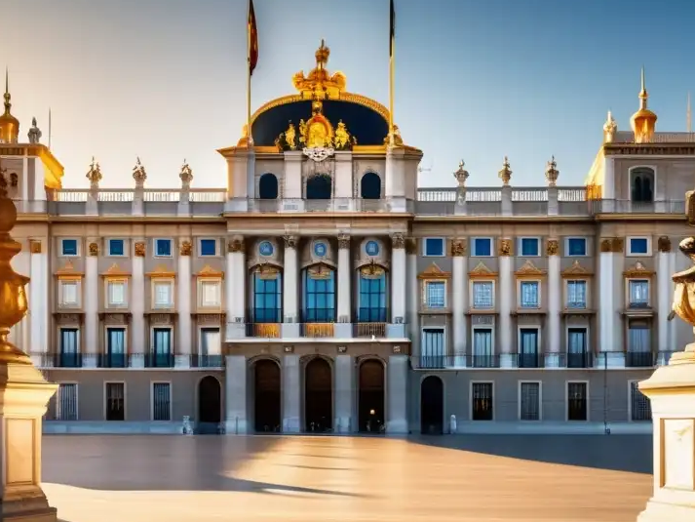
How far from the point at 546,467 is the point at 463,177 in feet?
114

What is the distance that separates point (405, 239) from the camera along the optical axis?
192 ft

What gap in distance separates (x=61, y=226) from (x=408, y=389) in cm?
2019

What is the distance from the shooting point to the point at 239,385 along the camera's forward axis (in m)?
57.0

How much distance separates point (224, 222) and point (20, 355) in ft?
157

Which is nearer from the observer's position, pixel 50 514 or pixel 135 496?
pixel 50 514

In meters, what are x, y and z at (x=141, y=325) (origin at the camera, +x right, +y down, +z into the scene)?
(-10.84, 3.39, 58.88)

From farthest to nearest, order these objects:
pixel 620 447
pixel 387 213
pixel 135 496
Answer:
pixel 387 213 → pixel 620 447 → pixel 135 496

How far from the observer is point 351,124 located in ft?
201

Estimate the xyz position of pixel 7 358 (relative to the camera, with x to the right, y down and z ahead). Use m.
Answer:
(-3.43, 0.98, 11.21)

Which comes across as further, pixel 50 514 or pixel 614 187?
pixel 614 187

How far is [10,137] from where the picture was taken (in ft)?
201

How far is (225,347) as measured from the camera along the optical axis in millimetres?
57500

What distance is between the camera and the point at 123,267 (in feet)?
194

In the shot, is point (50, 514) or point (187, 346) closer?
point (50, 514)

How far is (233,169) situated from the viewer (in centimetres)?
5838

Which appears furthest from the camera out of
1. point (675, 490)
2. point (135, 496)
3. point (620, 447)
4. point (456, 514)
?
point (620, 447)

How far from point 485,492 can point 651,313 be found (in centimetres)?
4132

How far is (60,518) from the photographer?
1257 centimetres

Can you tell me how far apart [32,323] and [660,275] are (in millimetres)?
32482

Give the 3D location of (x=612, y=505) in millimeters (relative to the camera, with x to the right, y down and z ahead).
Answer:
(3688, 3403, 15588)

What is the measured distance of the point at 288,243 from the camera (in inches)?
2279

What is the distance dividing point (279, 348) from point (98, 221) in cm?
1175
